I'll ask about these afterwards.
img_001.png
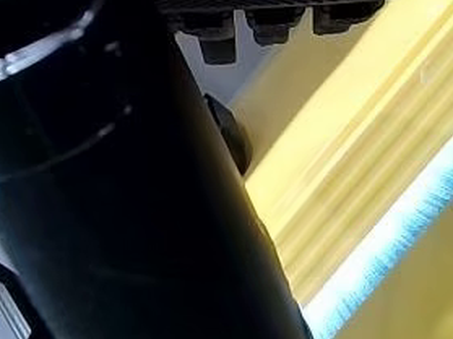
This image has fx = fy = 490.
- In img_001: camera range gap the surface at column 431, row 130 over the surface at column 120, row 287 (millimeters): 167
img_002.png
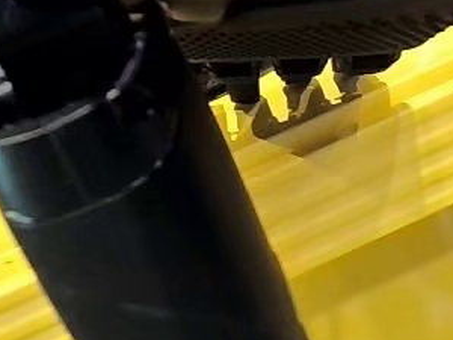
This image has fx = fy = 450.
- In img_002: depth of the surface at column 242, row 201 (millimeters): 63
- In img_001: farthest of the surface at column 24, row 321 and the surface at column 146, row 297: surface at column 24, row 321
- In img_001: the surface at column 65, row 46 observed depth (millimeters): 48
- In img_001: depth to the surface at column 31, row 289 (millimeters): 64
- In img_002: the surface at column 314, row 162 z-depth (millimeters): 133
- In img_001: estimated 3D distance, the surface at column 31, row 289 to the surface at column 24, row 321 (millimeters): 735
